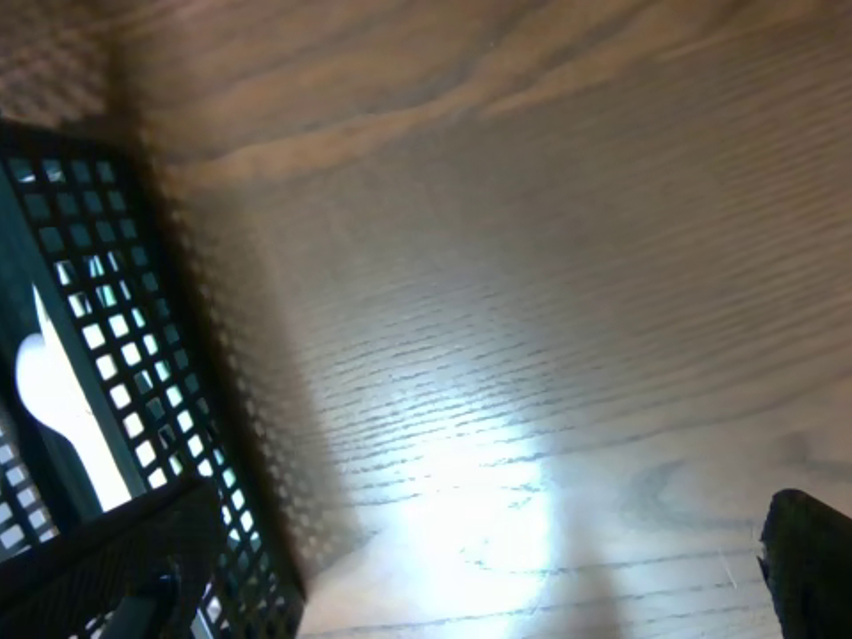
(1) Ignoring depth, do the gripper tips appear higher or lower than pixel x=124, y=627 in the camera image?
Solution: Higher.
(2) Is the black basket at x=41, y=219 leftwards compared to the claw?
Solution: Yes.
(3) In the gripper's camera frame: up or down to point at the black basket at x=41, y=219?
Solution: Up.
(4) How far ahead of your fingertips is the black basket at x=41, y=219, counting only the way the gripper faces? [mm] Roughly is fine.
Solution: 118 mm.
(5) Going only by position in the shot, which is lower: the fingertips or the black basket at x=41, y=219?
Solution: The fingertips.
